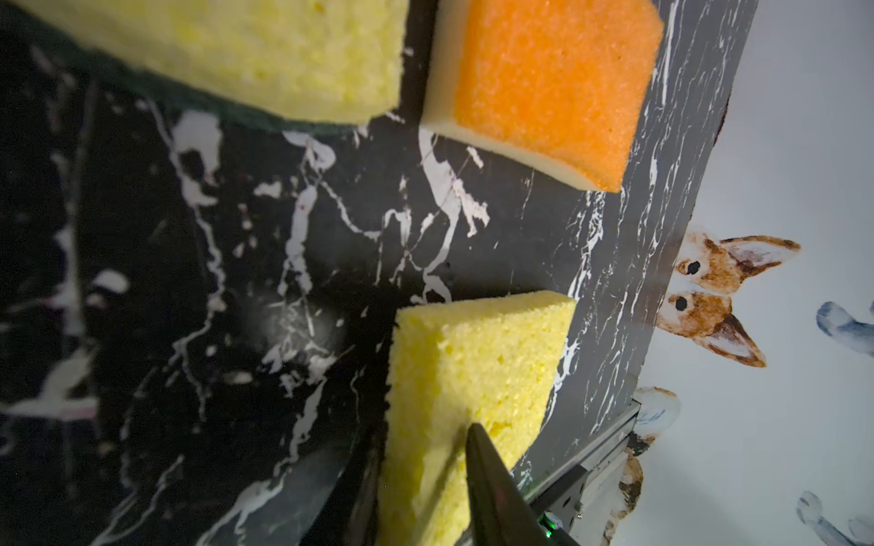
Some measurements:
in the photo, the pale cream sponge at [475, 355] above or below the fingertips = Above
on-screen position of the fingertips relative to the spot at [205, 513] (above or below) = Above
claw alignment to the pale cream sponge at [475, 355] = Right 0.01 m, up 0.03 m
